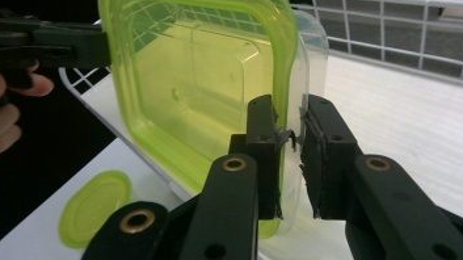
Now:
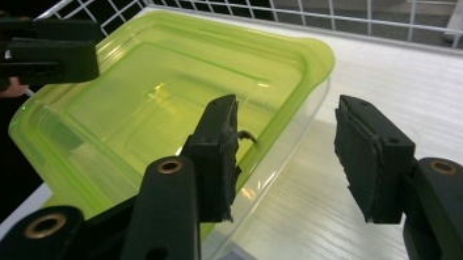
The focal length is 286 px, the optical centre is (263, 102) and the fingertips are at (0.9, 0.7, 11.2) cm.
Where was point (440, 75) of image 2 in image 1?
[445, 103]
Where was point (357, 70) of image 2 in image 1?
[367, 93]
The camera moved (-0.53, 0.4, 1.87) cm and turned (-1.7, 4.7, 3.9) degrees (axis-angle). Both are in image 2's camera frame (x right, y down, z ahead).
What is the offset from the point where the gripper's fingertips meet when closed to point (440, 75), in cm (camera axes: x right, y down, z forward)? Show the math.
Same point in image 1: (445, 103)
Lens distortion: small
With the camera's turn undone = (445, 103) rotated by (1.7, -4.7, -3.9) degrees = (413, 84)
Disparity in x = 413 - 440 = -27 px
Pixels from centre = 413 - 263 = 150 px
Depth = (focal length · move right - pixels from centre · move ahead) / disparity = (286 · (-0.53) - 150 · 1.87) / (-27) = (-151.58 - 280.5) / (-27) = -432.08 / (-27) = 16.0 cm
Right of the camera = (x - centre x) · depth / focal length = (440 - 263) · 16.0 / 286 = 9.9 cm
Down from the camera = (y - centre y) · depth / focal length = (75 - 102) · 16.0 / 286 = -1.5 cm
From the fingertips = (right, down, depth) - fingertips = (9.9, -1.5, 16.0) - (0.9, 0.7, 11.2) = (9.0, -2.2, 4.8) cm
Is that point where the fingertips would close? no
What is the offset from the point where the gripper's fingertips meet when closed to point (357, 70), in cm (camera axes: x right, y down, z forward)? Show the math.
Same point in image 1: (367, 93)
Lens distortion: small
With the camera's turn undone = (367, 93) rotated by (1.7, -4.7, -3.9) degrees = (340, 79)
Disparity in x = 340 - 357 = -17 px
Pixels from centre = 340 - 263 = 77 px
Depth = (focal length · move right - pixels from centre · move ahead) / disparity = (286 · (-0.53) - 77 · 1.87) / (-17) = (-151.58 - 143.99) / (-17) = -295.57 / (-17) = 17.4 cm
Right of the camera = (x - centre x) · depth / focal length = (357 - 263) · 17.4 / 286 = 5.7 cm
Down from the camera = (y - centre y) · depth / focal length = (70 - 102) · 17.4 / 286 = -1.9 cm
From the fingertips = (right, down, depth) - fingertips = (5.7, -1.9, 17.4) - (0.9, 0.7, 11.2) = (4.8, -2.6, 6.2) cm
Is that point where the fingertips would close? no
